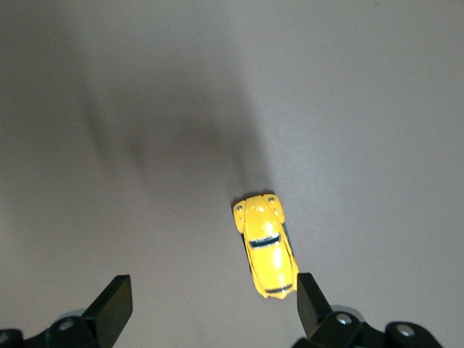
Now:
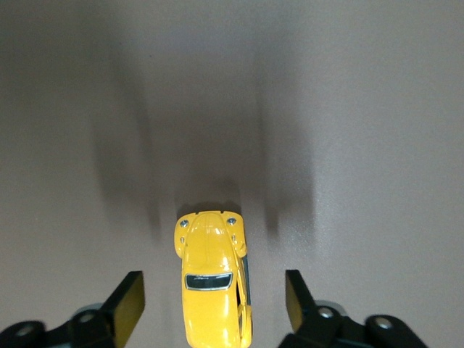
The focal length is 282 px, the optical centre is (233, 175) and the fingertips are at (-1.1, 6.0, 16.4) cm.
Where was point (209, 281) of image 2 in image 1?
[265, 242]
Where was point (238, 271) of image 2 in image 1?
[283, 232]
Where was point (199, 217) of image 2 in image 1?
[248, 202]
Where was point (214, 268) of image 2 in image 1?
[267, 232]
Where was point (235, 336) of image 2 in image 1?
[290, 274]
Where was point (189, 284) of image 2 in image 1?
[253, 246]
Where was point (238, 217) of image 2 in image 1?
[275, 196]
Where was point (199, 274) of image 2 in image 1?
[257, 238]
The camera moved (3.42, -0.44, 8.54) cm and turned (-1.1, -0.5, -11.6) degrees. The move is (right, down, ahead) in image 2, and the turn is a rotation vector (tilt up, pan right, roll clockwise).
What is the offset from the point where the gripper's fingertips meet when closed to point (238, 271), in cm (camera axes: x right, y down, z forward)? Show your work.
In image 1: (283, 232)
Lens distortion: small
With the camera's turn undone = (283, 232) rotated by (1.1, 0.5, 11.6) degrees = (273, 236)
Disparity in x = 273 − 238 = 35 px
Pixels from centre = 273 − 233 = 40 px
Depth = (focal length × move right − pixels from centre × move ahead) / disparity = (282 × 3.42 − 40 × 8.54) / 35 = (964.44 − 341.6) / 35 = 622.84 / 35 = 17.8 cm
Right of the camera = (x − centre x) × depth / focal length = (238 − 233) × 17.8 / 282 = 0.3 cm
Down from the camera = (y − centre y) × depth / focal length = (271 − 175) × 17.8 / 282 = 6.1 cm
From the fingertips = (right, down, depth) − fingertips = (0.3, 6.1, 17.8) − (-1.1, 6.0, 16.4) = (1.4, 0.1, 1.4) cm
Between the fingers? maybe
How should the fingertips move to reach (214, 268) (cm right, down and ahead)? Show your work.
In image 1: (267, 232)
Lens distortion: small
With the camera's turn undone = (267, 232) rotated by (1.1, 0.5, 11.6) degrees = (258, 232)
Disparity in x = 258 − 214 = 44 px
Pixels from centre = 258 − 233 = 25 px
Depth = (focal length × move right − pixels from centre × move ahead) / disparity = (282 × 3.42 − 25 × 8.54) / 44 = (964.44 − 213.5) / 44 = 750.94 / 44 = 17.1 cm
Right of the camera = (x − centre x) × depth / focal length = (214 − 233) × 17.1 / 282 = -1.2 cm
Down from the camera = (y − centre y) × depth / focal length = (268 − 175) × 17.1 / 282 = 5.6 cm
From the fingertips = (right, down, depth) − fingertips = (-1.2, 5.6, 17.1) − (-1.1, 6.0, 16.4) = (-0.1, -0.4, 0.7) cm
Between the fingers? maybe
